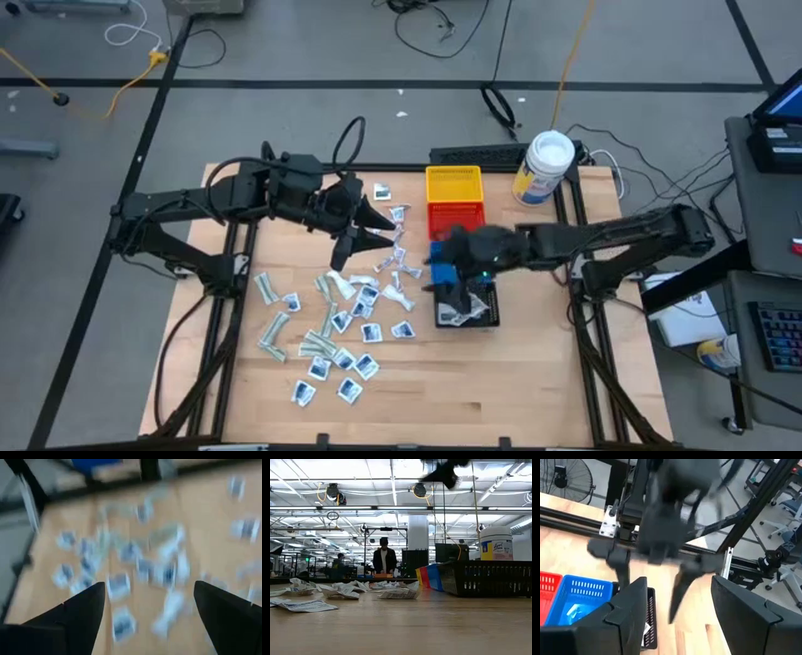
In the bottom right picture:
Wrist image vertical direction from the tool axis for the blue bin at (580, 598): down
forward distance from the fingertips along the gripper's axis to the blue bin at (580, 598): 314 mm
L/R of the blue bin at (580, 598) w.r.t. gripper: left
